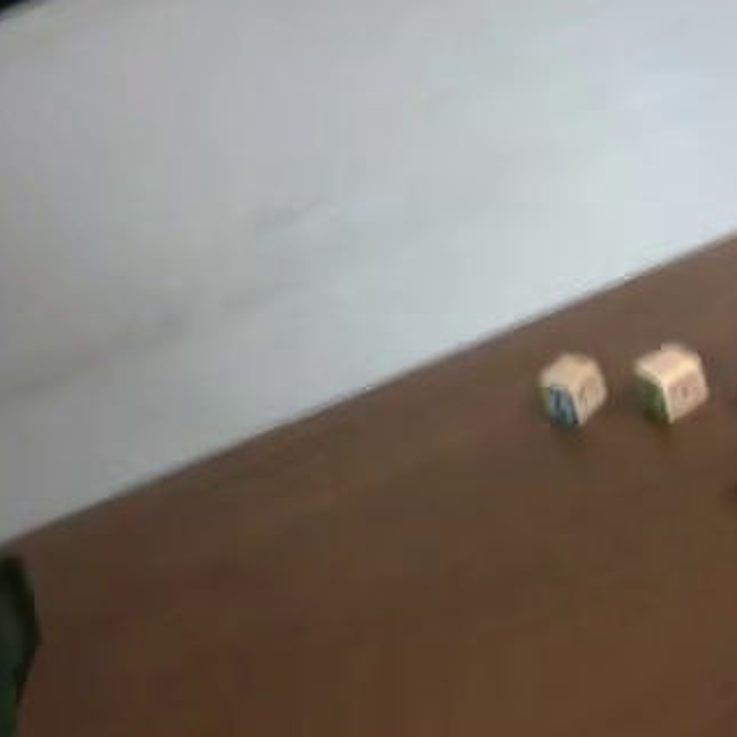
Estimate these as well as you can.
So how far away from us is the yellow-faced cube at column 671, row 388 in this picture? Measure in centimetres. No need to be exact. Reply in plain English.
Estimated at 46 centimetres.
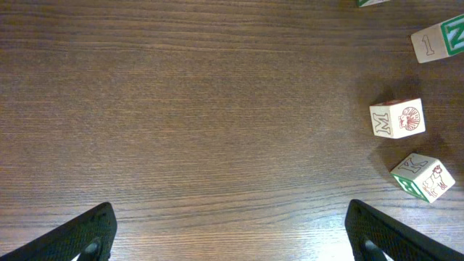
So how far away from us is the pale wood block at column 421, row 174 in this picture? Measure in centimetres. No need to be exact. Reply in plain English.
Estimated at 21 centimetres.
